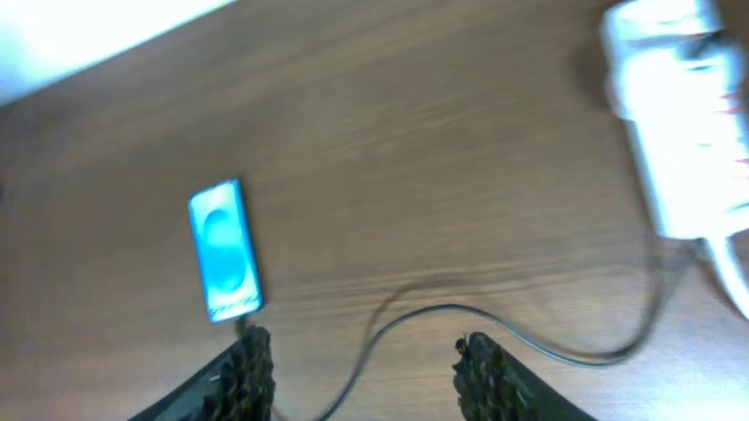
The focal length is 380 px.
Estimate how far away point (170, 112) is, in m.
0.508
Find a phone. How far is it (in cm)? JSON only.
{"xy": [232, 290], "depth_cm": 43.4}
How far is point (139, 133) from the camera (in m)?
0.521
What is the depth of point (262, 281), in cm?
43.4
